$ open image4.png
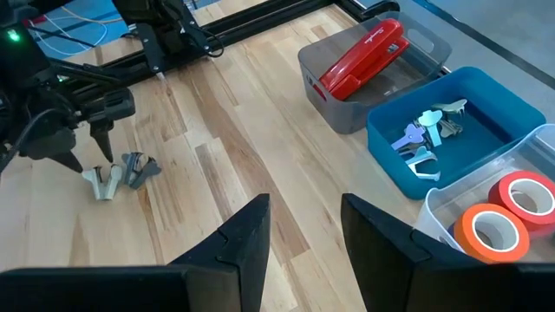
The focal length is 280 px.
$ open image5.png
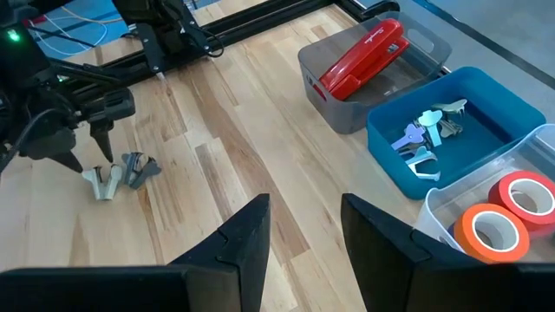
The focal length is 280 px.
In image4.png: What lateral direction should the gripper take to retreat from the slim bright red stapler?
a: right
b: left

b

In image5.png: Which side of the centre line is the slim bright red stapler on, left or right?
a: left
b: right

b

